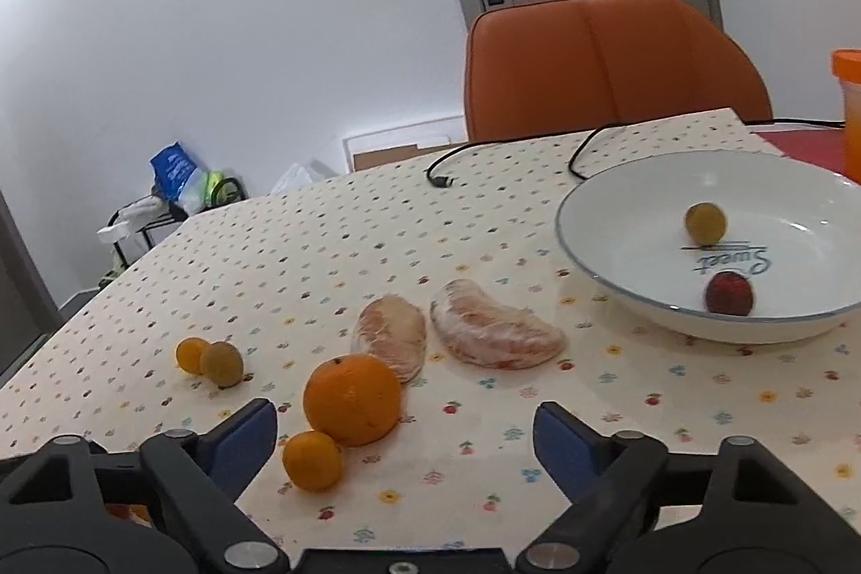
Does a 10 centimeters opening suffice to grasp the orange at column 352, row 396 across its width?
yes

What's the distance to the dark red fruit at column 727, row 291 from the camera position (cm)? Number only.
21.0

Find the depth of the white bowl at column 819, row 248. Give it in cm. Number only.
23.4

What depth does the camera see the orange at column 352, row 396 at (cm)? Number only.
20.9

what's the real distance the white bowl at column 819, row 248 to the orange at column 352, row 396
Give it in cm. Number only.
28.1

